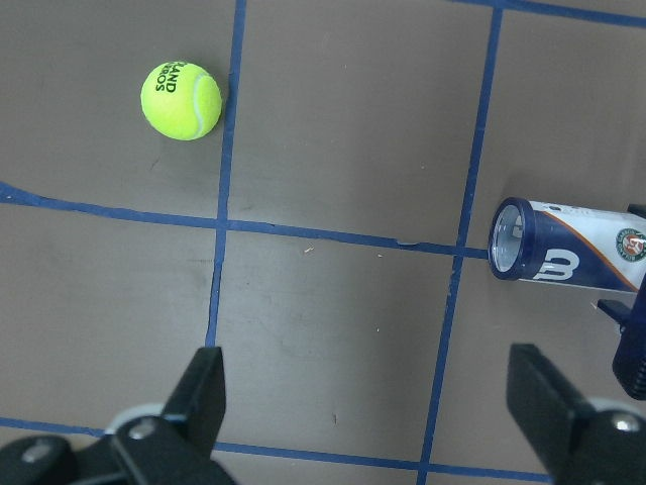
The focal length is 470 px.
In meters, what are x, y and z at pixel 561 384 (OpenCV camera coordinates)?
(0.056, 0.035, 0.115)

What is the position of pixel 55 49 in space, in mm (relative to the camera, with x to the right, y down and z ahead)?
(-255, -177, 434)

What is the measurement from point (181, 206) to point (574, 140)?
0.387 metres

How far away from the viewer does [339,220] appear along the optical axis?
18.26 inches

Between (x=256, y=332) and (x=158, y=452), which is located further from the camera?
(x=256, y=332)

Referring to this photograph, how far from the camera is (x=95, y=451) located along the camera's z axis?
0.100 meters

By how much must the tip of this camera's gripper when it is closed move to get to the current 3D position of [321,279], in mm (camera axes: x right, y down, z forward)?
(-21, 0, 313)

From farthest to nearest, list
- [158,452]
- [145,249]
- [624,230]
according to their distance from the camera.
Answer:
[145,249], [624,230], [158,452]

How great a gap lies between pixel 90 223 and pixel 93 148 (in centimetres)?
7.3

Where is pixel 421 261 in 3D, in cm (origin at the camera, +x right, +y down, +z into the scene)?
(9.0, 2.0, 47.2)

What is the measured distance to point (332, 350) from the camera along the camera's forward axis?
1.587ft

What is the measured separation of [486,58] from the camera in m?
0.444

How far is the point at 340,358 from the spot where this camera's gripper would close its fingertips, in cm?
33.6

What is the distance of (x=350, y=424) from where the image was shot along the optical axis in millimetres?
497

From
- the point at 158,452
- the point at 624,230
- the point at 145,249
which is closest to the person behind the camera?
the point at 158,452

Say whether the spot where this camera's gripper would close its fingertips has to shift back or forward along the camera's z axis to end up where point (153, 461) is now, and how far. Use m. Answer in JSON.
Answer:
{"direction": "back", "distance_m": 0.074}

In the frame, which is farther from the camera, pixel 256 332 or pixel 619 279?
pixel 256 332

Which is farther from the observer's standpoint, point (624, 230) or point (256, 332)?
point (256, 332)

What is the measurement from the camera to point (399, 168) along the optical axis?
457 millimetres

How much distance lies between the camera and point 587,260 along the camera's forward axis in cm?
39.8

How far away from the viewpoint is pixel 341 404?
493 mm

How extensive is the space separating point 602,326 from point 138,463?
1.680 ft

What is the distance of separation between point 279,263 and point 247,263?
0.101ft

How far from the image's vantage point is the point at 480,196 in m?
0.464

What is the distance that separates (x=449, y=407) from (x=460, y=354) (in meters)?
0.060

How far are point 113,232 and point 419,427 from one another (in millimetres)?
370

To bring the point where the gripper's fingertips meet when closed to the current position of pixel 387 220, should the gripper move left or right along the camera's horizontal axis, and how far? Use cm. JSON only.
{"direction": "right", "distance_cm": 4.3}
